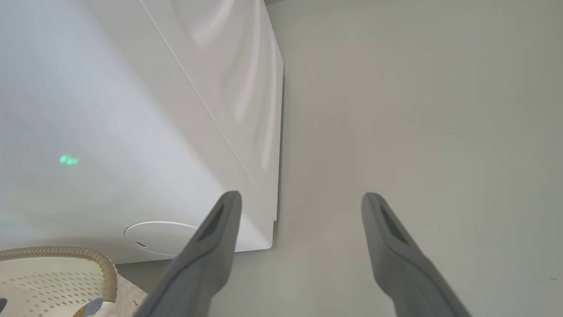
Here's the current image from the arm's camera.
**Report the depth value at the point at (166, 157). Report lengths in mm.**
259 mm.

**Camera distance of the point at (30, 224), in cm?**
36 cm.

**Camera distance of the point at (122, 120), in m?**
0.23 m.

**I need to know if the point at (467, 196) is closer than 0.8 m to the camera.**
Yes.

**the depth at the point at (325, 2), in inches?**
34 in.

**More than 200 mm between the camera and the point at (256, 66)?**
Yes.

